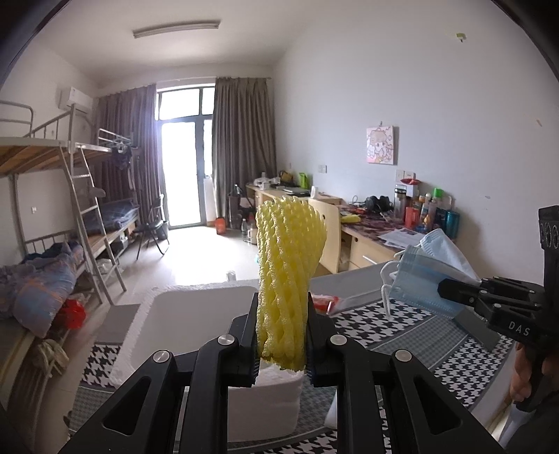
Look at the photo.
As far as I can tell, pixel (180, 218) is 12 feet from the camera.
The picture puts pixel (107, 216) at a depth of 8 feet.
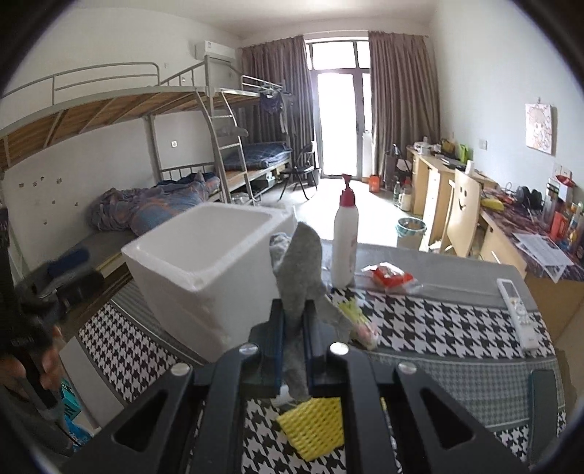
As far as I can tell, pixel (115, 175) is 6 feet from the camera.
